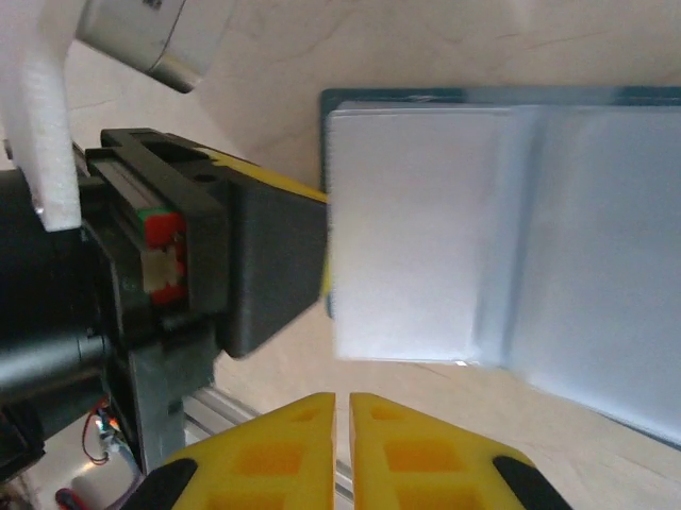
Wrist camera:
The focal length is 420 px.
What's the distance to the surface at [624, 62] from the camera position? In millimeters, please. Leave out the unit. 115
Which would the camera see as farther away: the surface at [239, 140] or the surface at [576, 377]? surface at [239, 140]
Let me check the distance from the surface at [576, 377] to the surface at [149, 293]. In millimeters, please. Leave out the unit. 131
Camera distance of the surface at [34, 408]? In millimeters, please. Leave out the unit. 307
